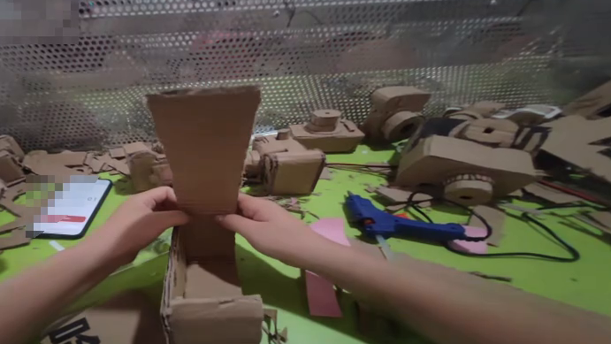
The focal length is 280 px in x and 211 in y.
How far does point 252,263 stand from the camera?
0.314m

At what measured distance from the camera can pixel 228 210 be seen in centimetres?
26.5

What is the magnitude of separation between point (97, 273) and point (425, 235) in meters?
0.383

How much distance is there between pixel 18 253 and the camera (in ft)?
0.739

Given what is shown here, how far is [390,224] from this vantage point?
0.409 metres

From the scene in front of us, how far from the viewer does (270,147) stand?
47.2cm

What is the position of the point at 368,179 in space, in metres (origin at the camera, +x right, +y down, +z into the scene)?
(0.097, 0.022, 0.570)

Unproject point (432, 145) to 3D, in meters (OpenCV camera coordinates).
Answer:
(0.159, -0.041, 0.519)

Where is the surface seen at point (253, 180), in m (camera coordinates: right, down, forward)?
(-0.082, 0.017, 0.491)

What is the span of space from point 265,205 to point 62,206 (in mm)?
307

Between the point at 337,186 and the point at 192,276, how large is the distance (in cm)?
32.9

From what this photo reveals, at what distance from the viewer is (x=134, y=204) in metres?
0.223

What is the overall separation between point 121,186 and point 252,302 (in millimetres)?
373

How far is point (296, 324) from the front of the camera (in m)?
0.257

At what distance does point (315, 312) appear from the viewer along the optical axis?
0.273 m

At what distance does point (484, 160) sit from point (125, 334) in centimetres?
53.5

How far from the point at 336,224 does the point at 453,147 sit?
0.747ft

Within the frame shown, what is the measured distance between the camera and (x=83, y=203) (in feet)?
1.074
